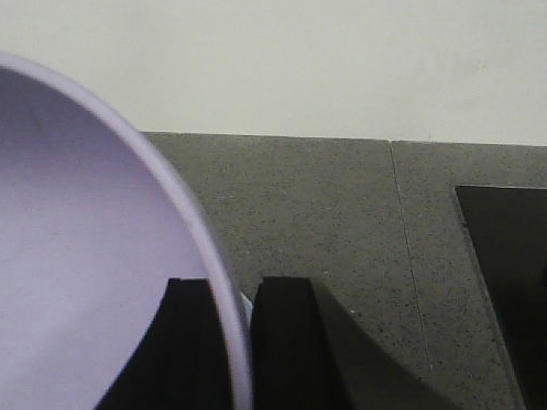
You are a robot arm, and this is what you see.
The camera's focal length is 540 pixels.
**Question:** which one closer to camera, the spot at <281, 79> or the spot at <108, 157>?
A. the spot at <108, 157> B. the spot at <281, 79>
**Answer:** A. the spot at <108, 157>

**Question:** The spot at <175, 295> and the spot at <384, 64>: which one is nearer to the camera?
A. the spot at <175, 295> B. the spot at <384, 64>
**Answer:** A. the spot at <175, 295>

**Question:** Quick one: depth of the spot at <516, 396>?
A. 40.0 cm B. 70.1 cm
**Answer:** A. 40.0 cm

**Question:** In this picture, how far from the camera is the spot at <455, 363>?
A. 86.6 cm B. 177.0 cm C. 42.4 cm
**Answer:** C. 42.4 cm

